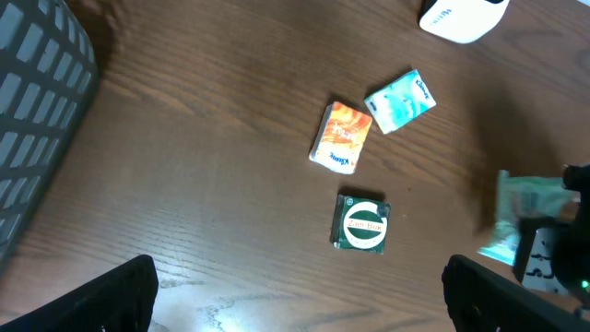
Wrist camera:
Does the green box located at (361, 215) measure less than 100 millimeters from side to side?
yes
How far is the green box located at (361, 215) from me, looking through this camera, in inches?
approximately 14.1 inches
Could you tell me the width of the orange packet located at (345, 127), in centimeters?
approximately 5.4 centimeters
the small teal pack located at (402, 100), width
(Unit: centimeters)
approximately 5.2 centimeters
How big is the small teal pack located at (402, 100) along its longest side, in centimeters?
approximately 7.7 centimeters
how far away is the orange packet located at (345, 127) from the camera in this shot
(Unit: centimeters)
approximately 35.1 centimeters
